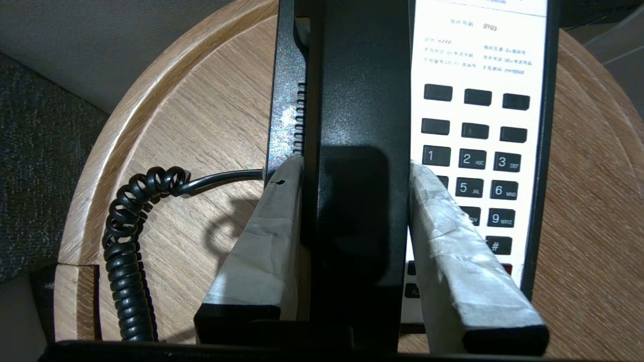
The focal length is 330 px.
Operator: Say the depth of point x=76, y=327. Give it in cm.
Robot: Looks like 17.5 cm.
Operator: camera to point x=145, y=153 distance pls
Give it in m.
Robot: It's 0.196 m away.
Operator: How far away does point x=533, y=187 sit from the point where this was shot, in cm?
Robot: Close to 17.2 cm.
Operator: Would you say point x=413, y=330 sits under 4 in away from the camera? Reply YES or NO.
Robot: NO
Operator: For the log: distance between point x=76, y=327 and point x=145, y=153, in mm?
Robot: About 103 mm apart.
